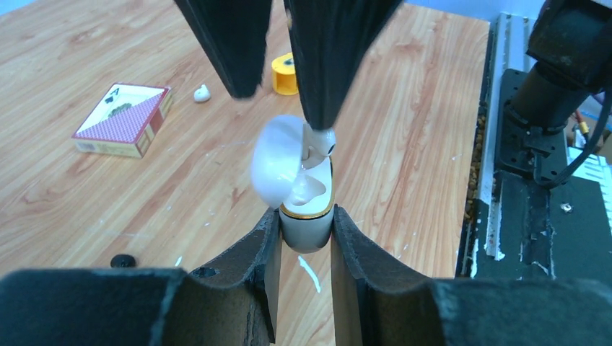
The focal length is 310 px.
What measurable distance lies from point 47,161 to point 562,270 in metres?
0.484

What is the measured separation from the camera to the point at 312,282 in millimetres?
246

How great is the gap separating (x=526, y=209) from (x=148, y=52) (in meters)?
0.502

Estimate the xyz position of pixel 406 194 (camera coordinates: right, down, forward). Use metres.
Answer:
(0.093, 0.018, 0.304)

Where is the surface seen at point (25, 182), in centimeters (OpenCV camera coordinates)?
(-26.9, 0.6, 29.0)

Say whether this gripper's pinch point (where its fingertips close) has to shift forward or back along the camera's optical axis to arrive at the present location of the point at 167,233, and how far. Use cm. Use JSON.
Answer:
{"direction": "forward", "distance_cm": 11.6}

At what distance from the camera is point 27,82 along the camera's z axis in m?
0.380

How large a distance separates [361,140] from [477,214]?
137mm

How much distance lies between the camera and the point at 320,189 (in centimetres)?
12.4

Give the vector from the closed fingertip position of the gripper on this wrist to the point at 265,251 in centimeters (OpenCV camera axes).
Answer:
(-1.2, 0.5, -5.7)

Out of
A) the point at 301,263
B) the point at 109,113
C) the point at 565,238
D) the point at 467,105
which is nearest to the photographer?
the point at 301,263

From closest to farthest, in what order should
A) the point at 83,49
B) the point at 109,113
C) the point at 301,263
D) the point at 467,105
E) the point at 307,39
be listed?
the point at 307,39 → the point at 301,263 → the point at 109,113 → the point at 467,105 → the point at 83,49

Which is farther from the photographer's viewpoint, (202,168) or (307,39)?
(202,168)

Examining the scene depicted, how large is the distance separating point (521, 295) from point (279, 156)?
0.092 m

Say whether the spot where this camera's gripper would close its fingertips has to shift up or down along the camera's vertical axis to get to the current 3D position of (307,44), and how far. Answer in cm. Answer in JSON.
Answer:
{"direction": "up", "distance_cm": 5.0}

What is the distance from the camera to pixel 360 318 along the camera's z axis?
0.217 ft

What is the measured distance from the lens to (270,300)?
0.291ft

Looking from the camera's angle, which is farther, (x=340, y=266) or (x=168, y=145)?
(x=168, y=145)

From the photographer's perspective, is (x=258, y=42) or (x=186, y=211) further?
(x=186, y=211)

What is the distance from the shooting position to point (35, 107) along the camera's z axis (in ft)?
1.157

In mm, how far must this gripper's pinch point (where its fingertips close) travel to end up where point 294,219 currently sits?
35

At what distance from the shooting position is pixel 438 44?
0.489 metres

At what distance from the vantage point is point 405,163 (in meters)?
0.328

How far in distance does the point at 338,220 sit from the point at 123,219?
0.753 ft

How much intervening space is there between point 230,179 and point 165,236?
0.078 metres

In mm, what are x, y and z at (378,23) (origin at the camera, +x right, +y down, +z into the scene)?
(20, -46, 94)

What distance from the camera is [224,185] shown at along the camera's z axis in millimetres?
299
